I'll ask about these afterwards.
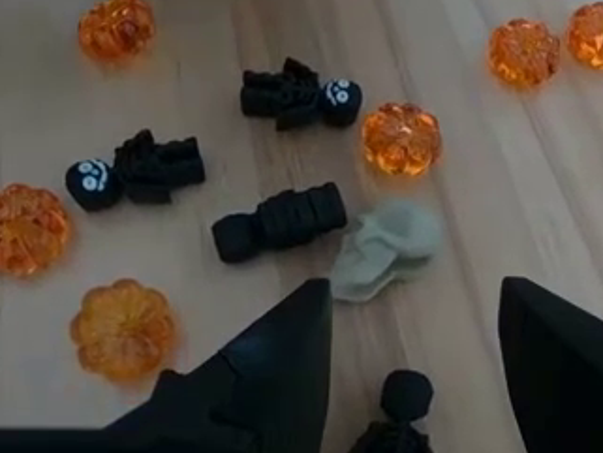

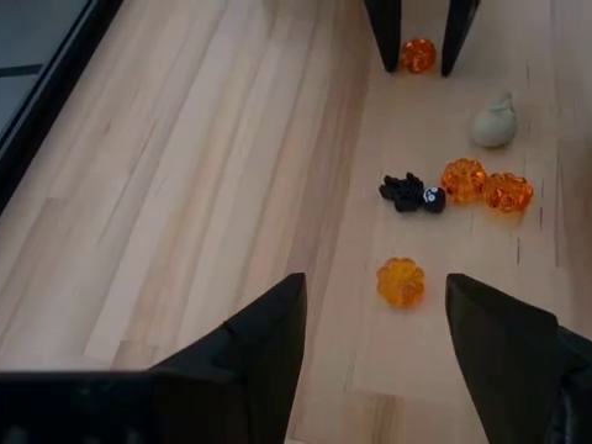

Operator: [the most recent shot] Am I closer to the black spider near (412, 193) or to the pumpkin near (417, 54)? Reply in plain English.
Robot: The fingertips lie closer to one of the black spider near (412, 193) and the pumpkin near (417, 54): the black spider.
